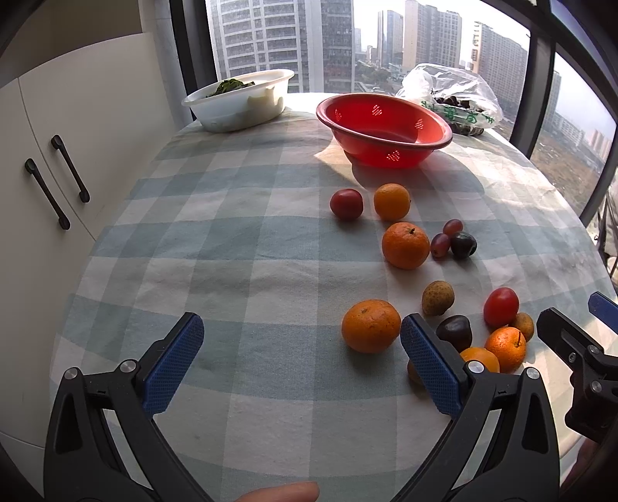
width of the small dark red fruit at 346,202 in millimetres?

31 mm

Pick the nearer of the red colander bowl at 382,131 and the red tomato at 501,307.

the red tomato

Which sits closer to the camera, the small dark red fruit at 346,202 or the white bowl at 241,109, in this frame?

the small dark red fruit

